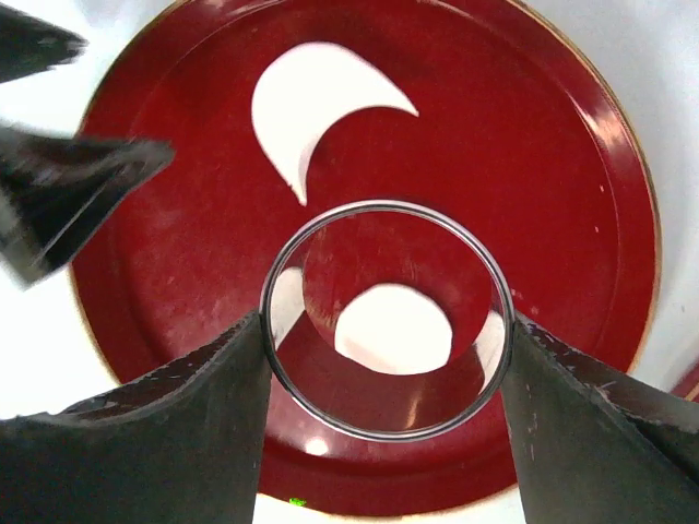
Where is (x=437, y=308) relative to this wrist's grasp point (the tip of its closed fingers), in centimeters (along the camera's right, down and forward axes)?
(3.7, 0.8, 10.9)

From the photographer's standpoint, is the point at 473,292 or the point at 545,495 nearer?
the point at 545,495

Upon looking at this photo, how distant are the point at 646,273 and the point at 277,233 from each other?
0.189 meters

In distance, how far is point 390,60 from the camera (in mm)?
224

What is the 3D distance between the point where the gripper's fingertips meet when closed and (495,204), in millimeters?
117

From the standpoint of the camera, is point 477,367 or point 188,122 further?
point 188,122

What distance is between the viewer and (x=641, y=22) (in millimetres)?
202

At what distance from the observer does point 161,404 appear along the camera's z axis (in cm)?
7.7

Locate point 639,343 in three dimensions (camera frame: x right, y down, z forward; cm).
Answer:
(14.4, 4.0, 22.0)

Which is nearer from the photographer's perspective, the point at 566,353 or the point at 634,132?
the point at 566,353

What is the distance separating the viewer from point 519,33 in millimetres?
201

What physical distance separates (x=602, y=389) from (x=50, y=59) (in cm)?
26.2

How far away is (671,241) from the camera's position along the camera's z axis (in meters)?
0.228

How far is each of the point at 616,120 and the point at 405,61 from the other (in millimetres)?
100

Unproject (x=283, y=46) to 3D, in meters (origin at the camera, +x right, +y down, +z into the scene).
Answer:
(-0.032, -0.105, 0.231)

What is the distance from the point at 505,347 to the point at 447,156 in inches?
5.11

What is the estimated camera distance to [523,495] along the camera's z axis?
4.62 inches

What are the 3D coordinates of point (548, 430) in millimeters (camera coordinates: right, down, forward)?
(43, 37, 98)

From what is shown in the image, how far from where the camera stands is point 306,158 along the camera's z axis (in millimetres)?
238

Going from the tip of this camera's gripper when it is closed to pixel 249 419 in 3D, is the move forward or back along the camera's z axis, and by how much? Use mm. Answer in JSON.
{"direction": "back", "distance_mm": 31}

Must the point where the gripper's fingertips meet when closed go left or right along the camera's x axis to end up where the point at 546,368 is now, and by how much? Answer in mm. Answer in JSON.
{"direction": "right", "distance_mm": 31}

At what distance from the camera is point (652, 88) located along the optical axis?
8.22 inches

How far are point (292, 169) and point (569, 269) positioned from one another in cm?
15.3

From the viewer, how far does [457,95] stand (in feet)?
0.733

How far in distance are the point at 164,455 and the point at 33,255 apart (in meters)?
0.145

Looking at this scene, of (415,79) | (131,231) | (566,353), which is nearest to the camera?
(566,353)

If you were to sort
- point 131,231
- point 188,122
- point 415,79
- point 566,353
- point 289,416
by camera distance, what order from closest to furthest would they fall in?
point 566,353 < point 415,79 < point 188,122 < point 131,231 < point 289,416
